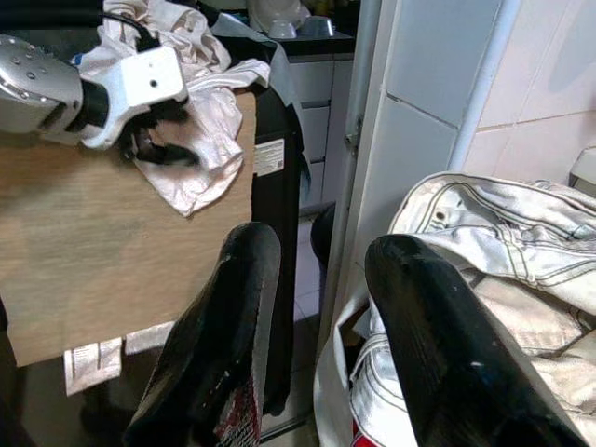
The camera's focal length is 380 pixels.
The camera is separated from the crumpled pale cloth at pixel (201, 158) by 46.4 centimetres.
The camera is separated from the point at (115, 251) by 51.1 centimetres.
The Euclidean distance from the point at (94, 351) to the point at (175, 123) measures 37.4 centimetres.
